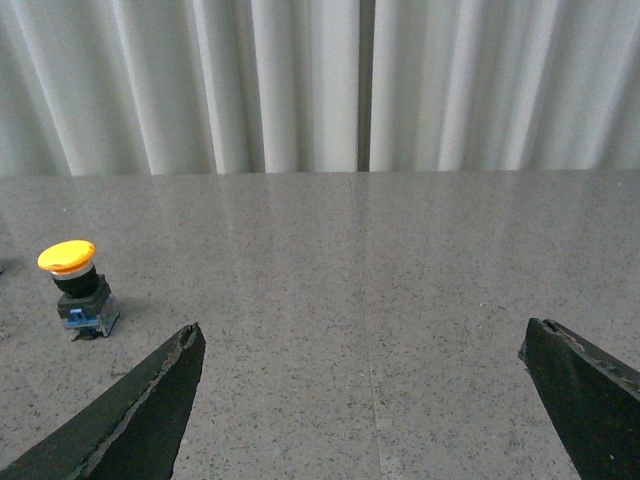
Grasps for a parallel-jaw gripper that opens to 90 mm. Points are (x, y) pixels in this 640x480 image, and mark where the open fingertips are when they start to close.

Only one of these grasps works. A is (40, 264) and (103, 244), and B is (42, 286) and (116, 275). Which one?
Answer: B

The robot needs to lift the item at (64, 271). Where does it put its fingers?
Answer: [[35, 296], [117, 268]]

